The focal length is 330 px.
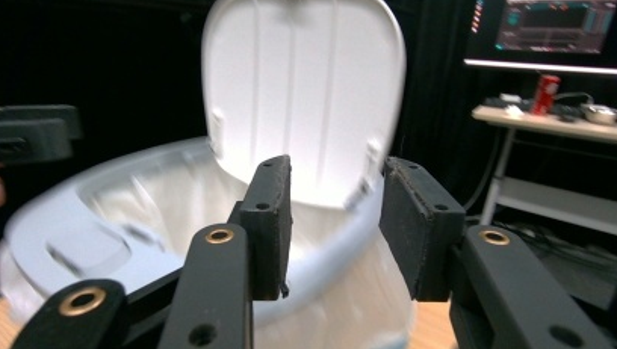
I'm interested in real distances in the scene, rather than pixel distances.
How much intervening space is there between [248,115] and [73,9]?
3.064 feet

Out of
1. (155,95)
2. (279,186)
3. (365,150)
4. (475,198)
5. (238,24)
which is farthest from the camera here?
(475,198)

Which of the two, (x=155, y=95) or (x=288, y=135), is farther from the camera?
(x=155, y=95)

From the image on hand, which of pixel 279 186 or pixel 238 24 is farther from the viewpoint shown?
pixel 238 24

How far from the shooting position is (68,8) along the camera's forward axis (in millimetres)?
873

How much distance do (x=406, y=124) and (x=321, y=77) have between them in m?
1.927

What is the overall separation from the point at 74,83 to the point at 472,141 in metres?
1.799

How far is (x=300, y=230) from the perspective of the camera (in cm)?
26.7

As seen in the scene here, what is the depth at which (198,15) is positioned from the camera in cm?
123.2

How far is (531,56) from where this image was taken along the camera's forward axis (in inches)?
54.56

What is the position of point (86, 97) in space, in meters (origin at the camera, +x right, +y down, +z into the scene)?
(-0.656, -0.229, 0.970)

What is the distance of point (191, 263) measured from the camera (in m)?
0.061

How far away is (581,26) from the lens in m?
1.274

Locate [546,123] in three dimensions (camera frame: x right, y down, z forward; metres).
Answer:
(0.825, -0.178, 1.123)

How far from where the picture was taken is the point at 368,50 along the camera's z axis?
207 mm

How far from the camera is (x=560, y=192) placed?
1.490 metres

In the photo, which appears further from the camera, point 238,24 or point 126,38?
point 126,38

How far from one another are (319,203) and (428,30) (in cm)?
189.1

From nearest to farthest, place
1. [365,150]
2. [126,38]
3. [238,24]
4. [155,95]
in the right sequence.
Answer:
[365,150] < [238,24] < [126,38] < [155,95]

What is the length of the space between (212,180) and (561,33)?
5.289 feet

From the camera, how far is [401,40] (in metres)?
0.195

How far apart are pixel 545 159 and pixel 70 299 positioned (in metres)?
1.888

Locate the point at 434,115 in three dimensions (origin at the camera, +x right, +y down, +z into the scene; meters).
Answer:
(0.741, -0.346, 1.919)
